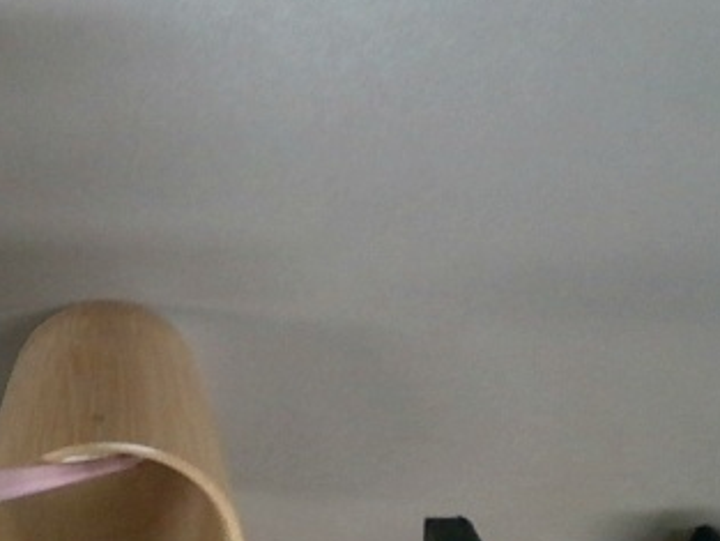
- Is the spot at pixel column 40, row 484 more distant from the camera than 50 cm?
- no
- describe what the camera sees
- A light wooden cylindrical container with a pink strip at its opening sits against a plain grey surface, with small black parts at the bottom edge.
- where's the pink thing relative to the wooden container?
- at its open end, partly inside
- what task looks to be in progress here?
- unclear, maybe handling the wooden container or the pink item
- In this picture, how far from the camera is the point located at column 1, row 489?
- 20.3 cm
